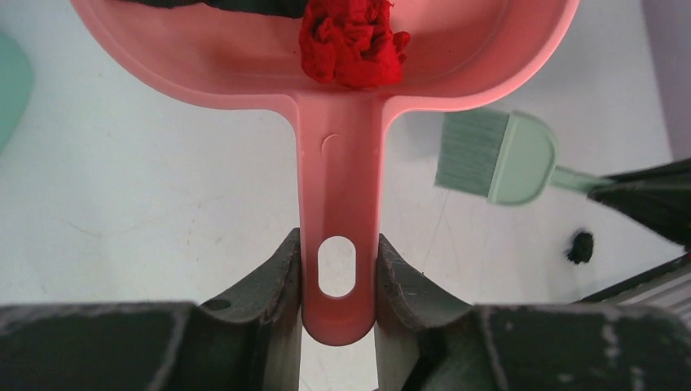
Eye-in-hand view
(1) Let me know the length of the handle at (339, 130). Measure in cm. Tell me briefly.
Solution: The estimated length of the handle at (339, 130) is 8.3 centimeters.
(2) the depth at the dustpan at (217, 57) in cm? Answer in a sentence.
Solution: The picture puts the dustpan at (217, 57) at a depth of 11.5 centimeters.
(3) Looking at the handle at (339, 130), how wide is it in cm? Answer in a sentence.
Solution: Side to side, the width of the handle at (339, 130) is about 2.5 centimeters.
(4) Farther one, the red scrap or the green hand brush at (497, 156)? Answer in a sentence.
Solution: Of the red scrap and the green hand brush at (497, 156), the more distant from the viewpoint is the green hand brush.
